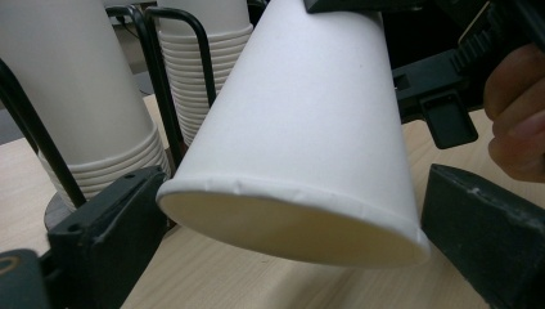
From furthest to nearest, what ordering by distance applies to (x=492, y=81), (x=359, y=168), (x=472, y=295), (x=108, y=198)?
(x=472, y=295) → (x=492, y=81) → (x=108, y=198) → (x=359, y=168)

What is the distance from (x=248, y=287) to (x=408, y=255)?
11.7 centimetres

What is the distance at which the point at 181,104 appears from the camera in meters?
0.229

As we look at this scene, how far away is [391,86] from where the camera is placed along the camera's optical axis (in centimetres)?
8.0

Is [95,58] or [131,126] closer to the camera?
[95,58]

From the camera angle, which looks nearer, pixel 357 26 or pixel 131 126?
pixel 357 26

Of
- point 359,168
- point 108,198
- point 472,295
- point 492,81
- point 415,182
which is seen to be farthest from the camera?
point 415,182

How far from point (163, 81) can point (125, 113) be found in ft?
0.102

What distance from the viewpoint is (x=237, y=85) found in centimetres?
7.9

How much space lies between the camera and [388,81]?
0.081 meters

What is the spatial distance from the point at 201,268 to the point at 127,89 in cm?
11.8

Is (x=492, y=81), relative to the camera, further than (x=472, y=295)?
No

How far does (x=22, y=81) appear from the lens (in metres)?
0.140

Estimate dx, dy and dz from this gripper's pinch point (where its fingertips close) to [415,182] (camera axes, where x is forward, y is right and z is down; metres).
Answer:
(0.116, 0.109, 0.015)

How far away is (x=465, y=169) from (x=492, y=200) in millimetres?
204

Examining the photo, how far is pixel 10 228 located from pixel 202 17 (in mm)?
202

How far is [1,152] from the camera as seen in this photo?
28.6 cm

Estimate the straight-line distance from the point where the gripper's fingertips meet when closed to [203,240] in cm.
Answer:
10.3

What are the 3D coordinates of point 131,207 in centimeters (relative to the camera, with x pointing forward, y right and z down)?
(7.6, -3.9, 1.5)

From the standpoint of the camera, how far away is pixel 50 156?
13.7 centimetres

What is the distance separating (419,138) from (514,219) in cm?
24.5

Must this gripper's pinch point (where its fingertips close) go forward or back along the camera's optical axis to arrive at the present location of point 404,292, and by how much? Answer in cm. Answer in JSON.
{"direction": "forward", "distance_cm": 3.8}

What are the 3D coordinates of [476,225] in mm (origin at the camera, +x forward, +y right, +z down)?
(75, 55, 19)

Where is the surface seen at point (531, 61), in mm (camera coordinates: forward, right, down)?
(99, 93, -34)

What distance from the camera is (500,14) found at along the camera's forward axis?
0.354 feet

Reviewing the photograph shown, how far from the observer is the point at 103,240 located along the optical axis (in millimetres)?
65

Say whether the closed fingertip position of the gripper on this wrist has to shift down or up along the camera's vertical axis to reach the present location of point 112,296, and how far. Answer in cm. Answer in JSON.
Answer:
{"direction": "down", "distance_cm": 2.8}
